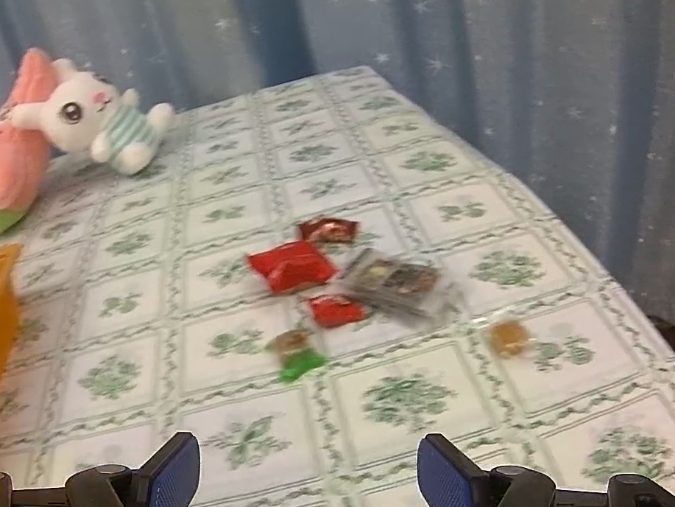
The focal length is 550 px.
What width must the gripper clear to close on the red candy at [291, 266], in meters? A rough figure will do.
Roughly 0.04 m.

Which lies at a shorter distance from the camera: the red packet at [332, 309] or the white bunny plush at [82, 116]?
the red packet

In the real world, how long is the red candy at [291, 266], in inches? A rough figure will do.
around 2 in

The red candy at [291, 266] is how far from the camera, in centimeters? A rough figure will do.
40 cm.

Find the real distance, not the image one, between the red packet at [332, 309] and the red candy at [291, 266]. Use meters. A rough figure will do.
About 0.05 m, straight-line.

